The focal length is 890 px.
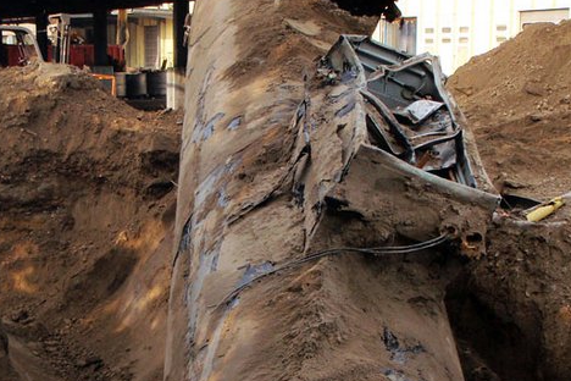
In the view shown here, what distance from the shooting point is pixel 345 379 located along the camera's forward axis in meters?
2.86

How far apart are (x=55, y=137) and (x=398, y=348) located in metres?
4.88

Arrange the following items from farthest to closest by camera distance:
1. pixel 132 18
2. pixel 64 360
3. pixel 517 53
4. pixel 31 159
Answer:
pixel 132 18, pixel 517 53, pixel 31 159, pixel 64 360

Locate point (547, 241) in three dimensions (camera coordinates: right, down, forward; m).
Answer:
(1.44, 0.28, 4.84)

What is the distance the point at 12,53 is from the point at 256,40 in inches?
578

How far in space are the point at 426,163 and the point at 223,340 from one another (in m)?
1.14

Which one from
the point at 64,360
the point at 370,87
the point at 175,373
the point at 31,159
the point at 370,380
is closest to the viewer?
the point at 370,380

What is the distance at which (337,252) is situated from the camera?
3.31 m

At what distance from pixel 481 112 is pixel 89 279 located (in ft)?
23.6

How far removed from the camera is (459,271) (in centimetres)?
355

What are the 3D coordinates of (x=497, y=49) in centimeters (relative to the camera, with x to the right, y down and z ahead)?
(354, -236, 1469)

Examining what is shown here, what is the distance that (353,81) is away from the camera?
164 inches

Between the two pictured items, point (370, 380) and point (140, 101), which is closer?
point (370, 380)

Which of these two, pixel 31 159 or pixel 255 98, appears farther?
pixel 31 159

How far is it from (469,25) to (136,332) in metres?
23.0

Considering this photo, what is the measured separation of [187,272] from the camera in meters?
4.10

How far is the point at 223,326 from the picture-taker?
338 centimetres

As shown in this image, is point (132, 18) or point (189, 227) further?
point (132, 18)

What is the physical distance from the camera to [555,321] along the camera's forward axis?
4489mm

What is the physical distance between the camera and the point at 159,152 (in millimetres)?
7109

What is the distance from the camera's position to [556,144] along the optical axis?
999cm

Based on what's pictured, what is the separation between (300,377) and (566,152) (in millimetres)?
7358

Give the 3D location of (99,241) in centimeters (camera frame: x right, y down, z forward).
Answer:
(-143, 39, 690)
